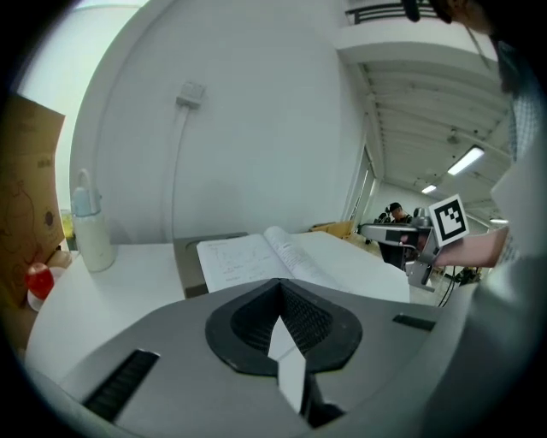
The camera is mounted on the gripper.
**Point <170, 153> or the notebook at <247, 256>, which one's closer?**
notebook at <247, 256>

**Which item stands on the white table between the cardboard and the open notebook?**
A pale bottle

**How far from the notebook at <247, 256> is point <298, 190>? I need it in cm. Leave out the unit.**
67.4

**Compute the norm of the vector from point <170, 153> to point <330, 253>. I need it in cm. Leave out the unit.**
74.6

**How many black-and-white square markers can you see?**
One

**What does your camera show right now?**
A wide-angle view over your grey gripper shows an open notebook and a pale bottle on a white table by a white wall, with a large room and people in the background.

